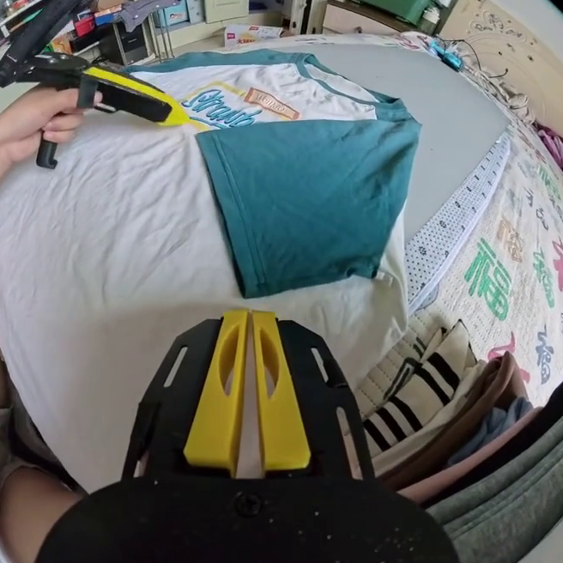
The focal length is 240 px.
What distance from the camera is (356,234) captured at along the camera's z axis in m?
0.222

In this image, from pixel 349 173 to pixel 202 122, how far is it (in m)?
0.190

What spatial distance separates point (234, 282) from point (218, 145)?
167mm

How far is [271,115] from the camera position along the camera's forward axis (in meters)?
0.282

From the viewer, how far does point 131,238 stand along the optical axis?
0.198 m

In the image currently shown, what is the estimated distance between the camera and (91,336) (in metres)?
0.164

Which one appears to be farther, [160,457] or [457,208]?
[457,208]

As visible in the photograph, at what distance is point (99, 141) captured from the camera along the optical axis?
237 millimetres

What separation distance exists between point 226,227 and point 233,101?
0.216 metres

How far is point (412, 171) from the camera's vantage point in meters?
0.290

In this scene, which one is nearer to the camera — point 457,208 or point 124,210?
point 124,210

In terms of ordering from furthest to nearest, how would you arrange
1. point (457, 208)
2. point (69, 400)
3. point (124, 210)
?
point (457, 208)
point (124, 210)
point (69, 400)

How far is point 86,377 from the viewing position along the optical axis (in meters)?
0.152

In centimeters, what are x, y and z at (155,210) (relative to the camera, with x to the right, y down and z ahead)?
(-12.0, -7.3, 21.2)

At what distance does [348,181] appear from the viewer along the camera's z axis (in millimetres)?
252

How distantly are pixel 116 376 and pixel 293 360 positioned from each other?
6.50 inches

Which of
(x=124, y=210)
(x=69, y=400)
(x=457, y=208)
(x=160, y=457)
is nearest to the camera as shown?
(x=160, y=457)

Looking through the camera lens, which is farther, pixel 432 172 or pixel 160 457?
pixel 432 172

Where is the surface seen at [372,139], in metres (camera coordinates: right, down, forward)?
(0.125, -0.193, 0.291)

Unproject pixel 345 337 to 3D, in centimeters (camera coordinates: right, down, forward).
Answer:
(5.6, 4.7, 20.2)

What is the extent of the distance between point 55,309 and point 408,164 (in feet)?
1.397

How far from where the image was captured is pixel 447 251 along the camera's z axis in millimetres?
258

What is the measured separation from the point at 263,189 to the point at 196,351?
0.624ft
